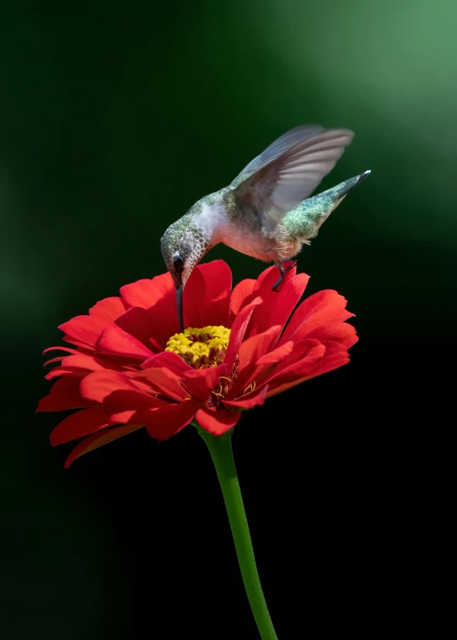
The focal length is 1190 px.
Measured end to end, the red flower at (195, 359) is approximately 4.0 inches.
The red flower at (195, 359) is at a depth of 15.5 inches.
